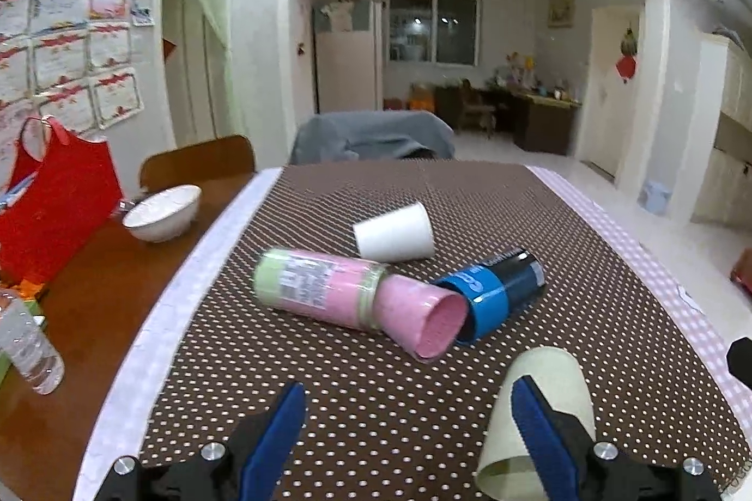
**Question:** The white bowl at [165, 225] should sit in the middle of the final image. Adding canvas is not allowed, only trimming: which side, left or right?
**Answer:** right

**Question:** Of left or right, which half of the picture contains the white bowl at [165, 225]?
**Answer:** left

